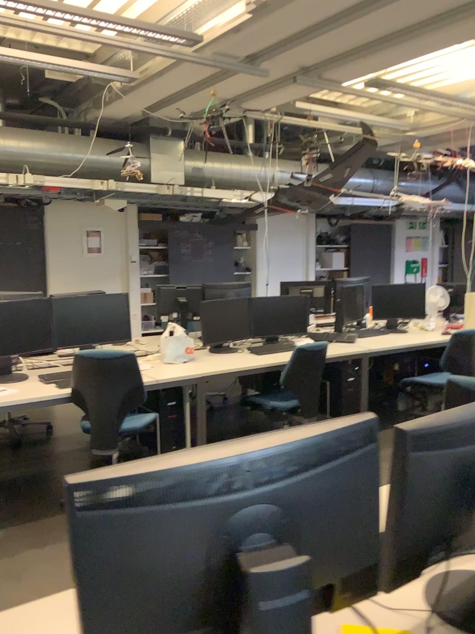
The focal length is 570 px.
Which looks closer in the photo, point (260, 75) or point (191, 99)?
point (260, 75)

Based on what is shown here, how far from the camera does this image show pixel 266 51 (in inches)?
146

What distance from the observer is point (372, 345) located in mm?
4789

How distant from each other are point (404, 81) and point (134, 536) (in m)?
4.30

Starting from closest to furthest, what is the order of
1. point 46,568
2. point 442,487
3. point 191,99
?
point 442,487 < point 46,568 < point 191,99

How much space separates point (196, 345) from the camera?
4416mm

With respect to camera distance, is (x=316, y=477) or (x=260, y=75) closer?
(x=316, y=477)

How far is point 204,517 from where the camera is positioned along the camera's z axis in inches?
34.5

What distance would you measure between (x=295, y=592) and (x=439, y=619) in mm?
587

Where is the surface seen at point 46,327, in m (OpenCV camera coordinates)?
(-1.27, 0.07, 3.78)

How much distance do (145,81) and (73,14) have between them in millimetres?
1316

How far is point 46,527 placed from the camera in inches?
124

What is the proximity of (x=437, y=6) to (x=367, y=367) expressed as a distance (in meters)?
2.71

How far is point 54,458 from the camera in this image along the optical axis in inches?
163

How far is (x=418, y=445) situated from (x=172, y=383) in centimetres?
273

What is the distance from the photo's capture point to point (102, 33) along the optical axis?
324cm

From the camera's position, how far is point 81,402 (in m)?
3.20

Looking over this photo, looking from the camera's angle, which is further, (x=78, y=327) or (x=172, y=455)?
(x=78, y=327)

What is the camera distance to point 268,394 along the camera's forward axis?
4.27 m

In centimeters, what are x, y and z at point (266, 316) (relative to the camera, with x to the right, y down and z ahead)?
(24, 0, 491)

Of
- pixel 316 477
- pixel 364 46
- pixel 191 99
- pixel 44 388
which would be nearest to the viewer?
pixel 316 477

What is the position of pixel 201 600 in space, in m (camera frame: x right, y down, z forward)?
(-0.06, 0.45, 0.90)

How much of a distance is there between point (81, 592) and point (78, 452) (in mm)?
3472
